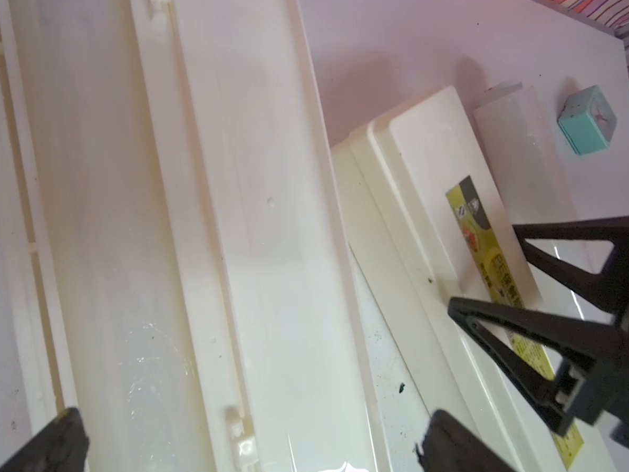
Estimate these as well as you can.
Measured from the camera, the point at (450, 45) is 42 centimeters away.
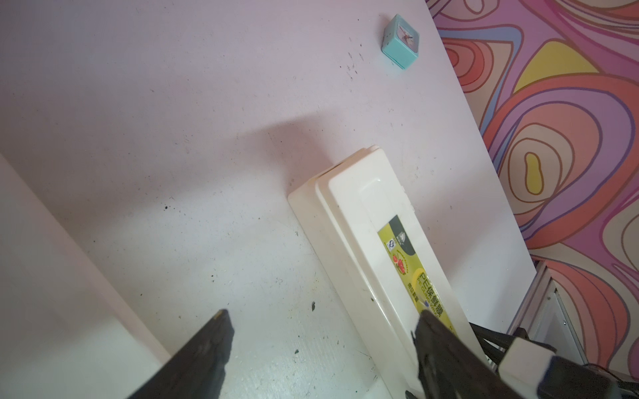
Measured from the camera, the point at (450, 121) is 46 centimeters away.
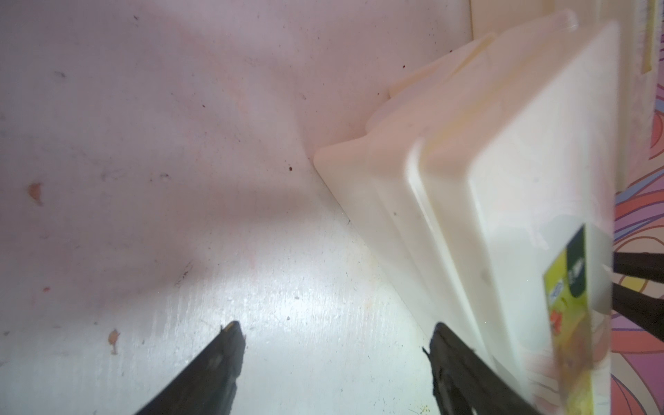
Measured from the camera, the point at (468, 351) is 7 centimeters away.
